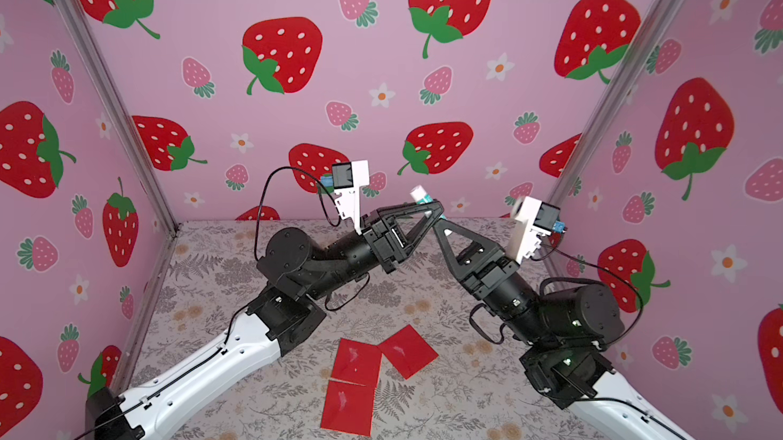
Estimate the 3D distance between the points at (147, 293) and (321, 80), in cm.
76.2
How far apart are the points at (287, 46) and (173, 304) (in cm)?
70.6
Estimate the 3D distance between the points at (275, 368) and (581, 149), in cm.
98.0
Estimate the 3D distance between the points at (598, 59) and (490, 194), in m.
0.411
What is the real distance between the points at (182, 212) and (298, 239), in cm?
91.8
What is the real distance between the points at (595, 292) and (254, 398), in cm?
71.7
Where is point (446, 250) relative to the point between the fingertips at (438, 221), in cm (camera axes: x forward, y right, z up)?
-1.2, 0.8, -3.8
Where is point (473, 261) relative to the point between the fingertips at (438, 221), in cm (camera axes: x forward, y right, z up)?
-1.6, 3.9, -5.2
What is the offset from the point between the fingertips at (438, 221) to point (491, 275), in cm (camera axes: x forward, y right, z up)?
-4.5, 5.2, -6.8
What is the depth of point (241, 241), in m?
1.196
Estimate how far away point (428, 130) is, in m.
1.012
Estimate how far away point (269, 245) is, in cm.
45.7
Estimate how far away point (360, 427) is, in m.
0.850
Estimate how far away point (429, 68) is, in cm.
91.0
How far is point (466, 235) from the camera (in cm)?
49.1
